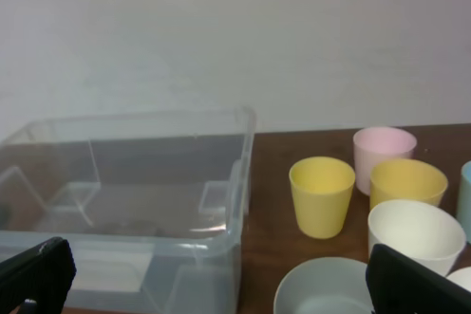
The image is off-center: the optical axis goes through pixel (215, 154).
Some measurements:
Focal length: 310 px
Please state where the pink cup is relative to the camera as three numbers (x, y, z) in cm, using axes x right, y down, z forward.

(24.1, -1.4, 43.9)

